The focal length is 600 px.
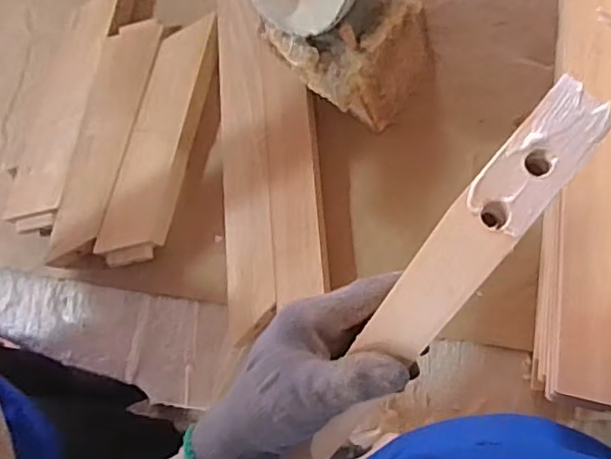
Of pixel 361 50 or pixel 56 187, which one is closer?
pixel 361 50

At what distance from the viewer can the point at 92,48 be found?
78.1 centimetres

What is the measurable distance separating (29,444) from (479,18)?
68.4 centimetres

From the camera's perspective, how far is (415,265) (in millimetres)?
251

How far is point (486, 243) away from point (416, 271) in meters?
0.04

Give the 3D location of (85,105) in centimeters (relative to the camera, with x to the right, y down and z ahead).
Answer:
(-23.7, -13.1, 77.8)

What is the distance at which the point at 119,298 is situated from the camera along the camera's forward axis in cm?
75.2

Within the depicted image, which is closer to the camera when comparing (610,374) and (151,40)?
(610,374)

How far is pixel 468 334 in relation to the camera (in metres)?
0.62

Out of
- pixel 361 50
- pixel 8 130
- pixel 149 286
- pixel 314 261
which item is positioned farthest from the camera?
pixel 8 130

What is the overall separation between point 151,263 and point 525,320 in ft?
1.41

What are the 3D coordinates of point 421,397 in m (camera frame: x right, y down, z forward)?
(0.127, 0.184, 0.621)

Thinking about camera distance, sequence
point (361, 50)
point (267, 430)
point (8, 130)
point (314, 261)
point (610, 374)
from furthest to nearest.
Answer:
point (8, 130)
point (314, 261)
point (361, 50)
point (610, 374)
point (267, 430)

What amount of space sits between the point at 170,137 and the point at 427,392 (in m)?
0.41

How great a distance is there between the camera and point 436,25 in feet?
2.28

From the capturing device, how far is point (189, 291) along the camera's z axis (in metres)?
0.72

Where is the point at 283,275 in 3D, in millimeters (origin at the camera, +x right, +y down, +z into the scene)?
(-18, 54, 664)

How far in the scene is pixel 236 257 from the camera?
68.4cm

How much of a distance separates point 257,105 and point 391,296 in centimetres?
48.1

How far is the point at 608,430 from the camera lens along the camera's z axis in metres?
0.55

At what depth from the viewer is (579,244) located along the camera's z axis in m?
0.41

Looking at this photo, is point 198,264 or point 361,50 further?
point 198,264

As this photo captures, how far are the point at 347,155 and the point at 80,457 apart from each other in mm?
543
